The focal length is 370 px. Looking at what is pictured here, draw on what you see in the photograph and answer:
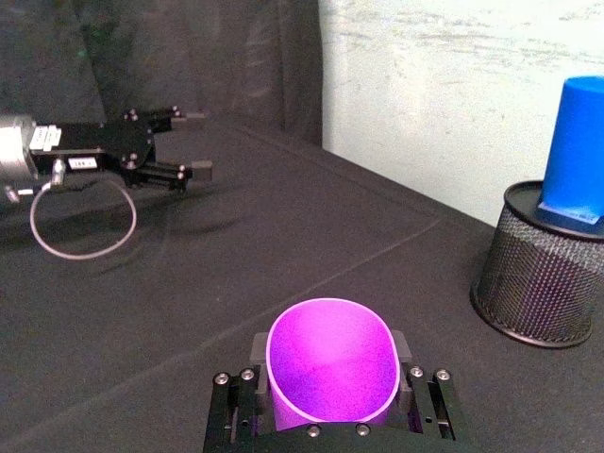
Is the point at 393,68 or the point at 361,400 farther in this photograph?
the point at 393,68

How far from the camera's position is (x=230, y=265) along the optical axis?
1.197 feet

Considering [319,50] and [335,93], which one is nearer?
[319,50]

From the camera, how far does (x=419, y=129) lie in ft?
2.63

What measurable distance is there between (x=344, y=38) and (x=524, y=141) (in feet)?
1.67

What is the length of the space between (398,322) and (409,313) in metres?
0.01

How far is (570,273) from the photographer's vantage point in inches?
9.46

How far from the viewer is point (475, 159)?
0.71 meters

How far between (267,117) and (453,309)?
705 millimetres

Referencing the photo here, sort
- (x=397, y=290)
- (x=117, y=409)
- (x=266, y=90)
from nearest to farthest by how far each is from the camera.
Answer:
1. (x=117, y=409)
2. (x=397, y=290)
3. (x=266, y=90)

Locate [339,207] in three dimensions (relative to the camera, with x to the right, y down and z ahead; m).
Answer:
(0.047, -0.025, 0.467)

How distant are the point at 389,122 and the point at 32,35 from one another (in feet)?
2.30

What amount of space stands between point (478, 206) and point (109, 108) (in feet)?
2.47

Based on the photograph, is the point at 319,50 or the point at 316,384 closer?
the point at 316,384

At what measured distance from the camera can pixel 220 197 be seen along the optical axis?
0.49m

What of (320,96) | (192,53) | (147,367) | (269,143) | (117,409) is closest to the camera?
(117,409)

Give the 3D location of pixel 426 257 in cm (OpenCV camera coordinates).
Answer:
(12.5, 3.0, 37.3)

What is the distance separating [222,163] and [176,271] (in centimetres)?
27.6

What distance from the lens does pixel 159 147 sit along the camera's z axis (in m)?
0.67

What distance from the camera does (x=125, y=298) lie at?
1.069ft

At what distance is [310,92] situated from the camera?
0.93 meters

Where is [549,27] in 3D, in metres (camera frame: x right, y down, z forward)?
(0.365, -0.293, 0.542)

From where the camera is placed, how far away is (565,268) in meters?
0.24
